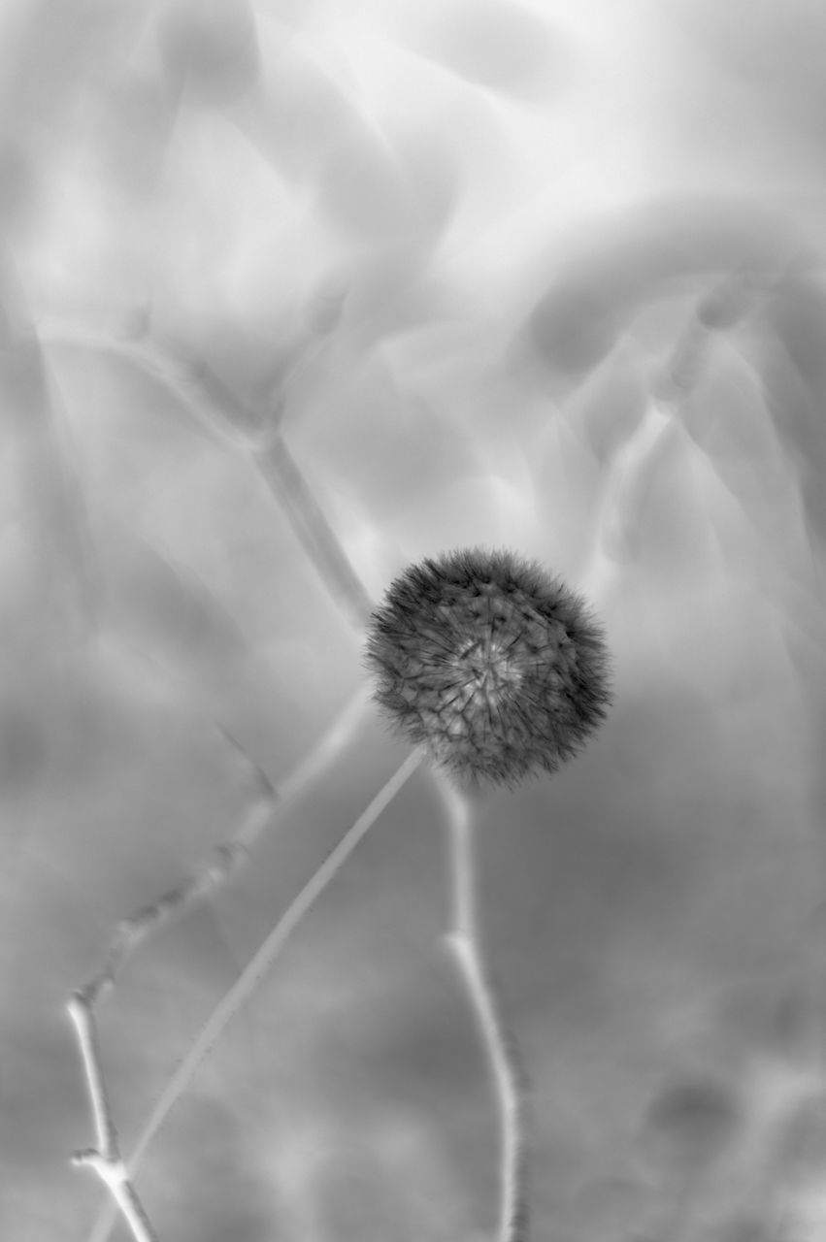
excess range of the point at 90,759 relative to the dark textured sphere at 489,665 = 3 centimetres
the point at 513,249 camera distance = 20 centimetres
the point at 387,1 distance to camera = 18 centimetres
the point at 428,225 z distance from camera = 19 centimetres
